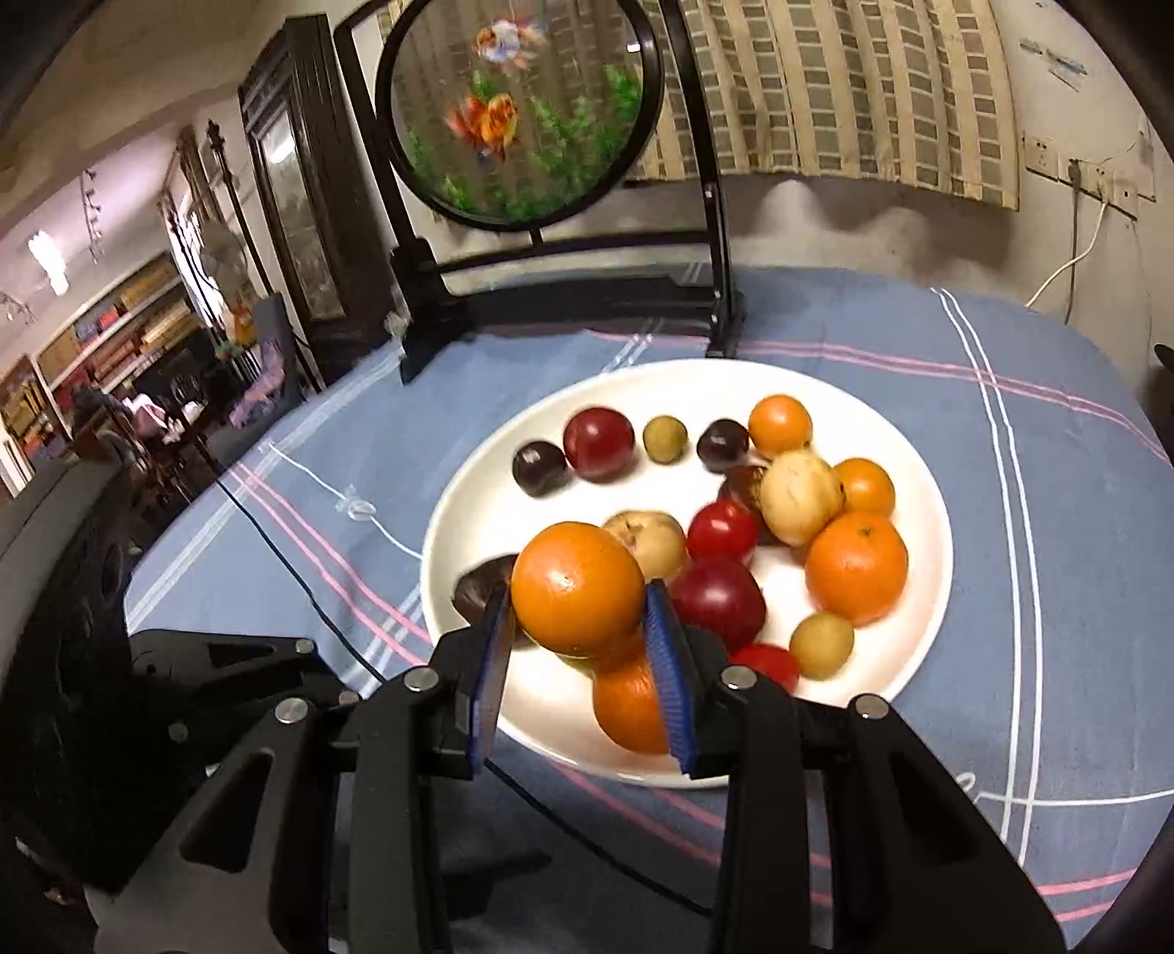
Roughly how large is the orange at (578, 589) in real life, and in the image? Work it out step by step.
Real size ≈ 3.4 cm
Opposite edges: (510, 578), (643, 601)
Size in the image = √((643 - 510)² + (601 - 578)²) = 135 px
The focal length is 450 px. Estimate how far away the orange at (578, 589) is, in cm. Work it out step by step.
Depth = focal length × real size / size in the image = 450 × 3.4 / 135 = 11.3 cm
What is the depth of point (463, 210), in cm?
38.5
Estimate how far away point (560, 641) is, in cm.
10.5
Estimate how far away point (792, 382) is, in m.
0.253
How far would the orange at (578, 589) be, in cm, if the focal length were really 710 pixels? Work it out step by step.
Depth = focal length × real size / size in the image = 710 × 3.4 / 135 = 17.9 cm
